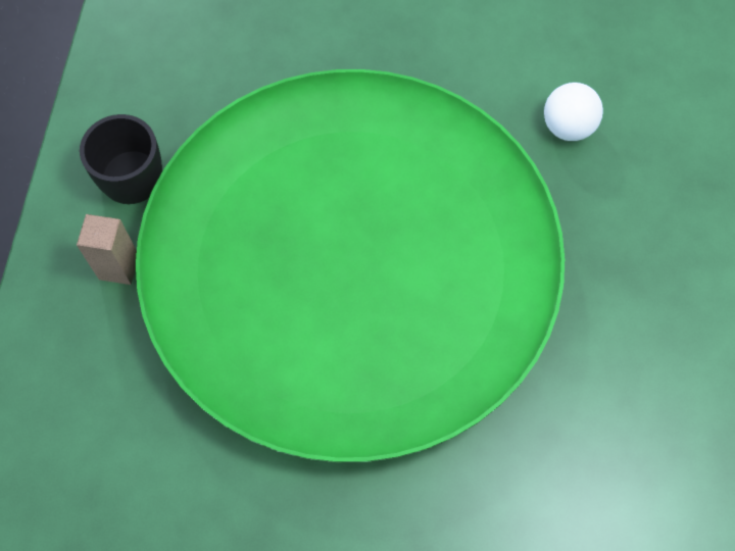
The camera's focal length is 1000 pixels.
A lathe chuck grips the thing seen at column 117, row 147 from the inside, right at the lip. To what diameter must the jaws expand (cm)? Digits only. 4
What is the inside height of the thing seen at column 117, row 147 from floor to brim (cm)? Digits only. 4
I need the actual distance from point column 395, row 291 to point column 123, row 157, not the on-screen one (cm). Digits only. 21
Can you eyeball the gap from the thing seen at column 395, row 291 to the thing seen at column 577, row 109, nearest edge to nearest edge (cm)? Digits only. 3
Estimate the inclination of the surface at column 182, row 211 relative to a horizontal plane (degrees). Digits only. 22
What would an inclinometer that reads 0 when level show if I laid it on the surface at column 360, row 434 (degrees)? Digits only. 21
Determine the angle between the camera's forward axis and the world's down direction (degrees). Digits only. 23
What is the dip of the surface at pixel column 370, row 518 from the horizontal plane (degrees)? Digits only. 0
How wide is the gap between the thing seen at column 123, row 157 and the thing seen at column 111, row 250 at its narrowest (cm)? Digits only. 3
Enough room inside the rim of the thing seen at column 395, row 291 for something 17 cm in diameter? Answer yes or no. Yes.
